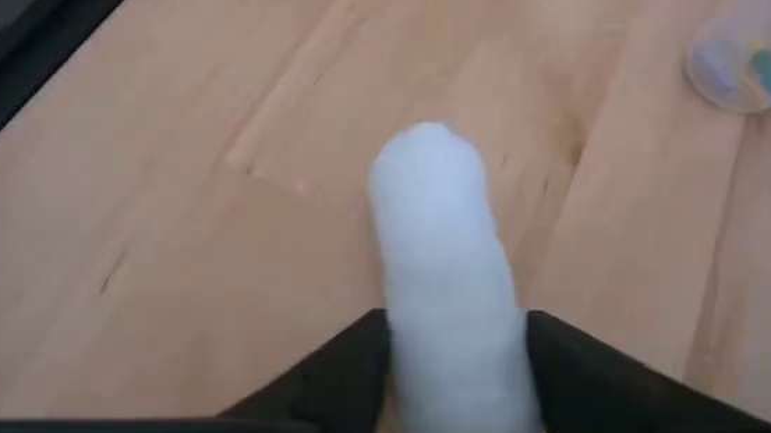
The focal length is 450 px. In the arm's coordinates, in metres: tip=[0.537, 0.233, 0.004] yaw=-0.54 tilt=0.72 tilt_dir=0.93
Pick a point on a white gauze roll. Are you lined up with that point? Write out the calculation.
White gauze roll: pixel (448, 316)
Spot straight below the gripper: (465, 326)
Gap right in the image ≈ -0.006 m
Gap up in the image ≈ -0.001 m
Image right, in the arm's axes = (cos(yaw), sin(yaw)) = (cos(-0.54), sin(-0.54)) = (0.858, -0.514)
Image up, in the arm's axes = (-sin(yaw), cos(yaw)) = (0.514, 0.858)
Move = gap right × image right + gap up × image up = -0.006 × (0.858, -0.514) + (-0.001) × (0.514, 0.858) = (-0.006, 0.002) m
Target = tip + move = (0.537, 0.233) + (-0.006, 0.002) = (0.531, 0.235) m
Distance to move = √((-0.006)² + 0.002²) = 0.006 m
Lined up (within 0.02 m)? 0.006 < 0.02, so yes
